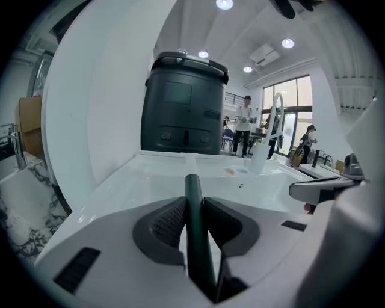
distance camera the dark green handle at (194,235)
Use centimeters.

8.0 cm.

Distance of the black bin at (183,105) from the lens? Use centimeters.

46.7 cm.

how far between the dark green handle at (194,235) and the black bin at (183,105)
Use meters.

0.527 m.

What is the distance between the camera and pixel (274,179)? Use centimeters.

29.8 cm.

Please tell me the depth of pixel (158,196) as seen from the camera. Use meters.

0.218 m.

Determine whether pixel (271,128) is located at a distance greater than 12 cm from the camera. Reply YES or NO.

YES.

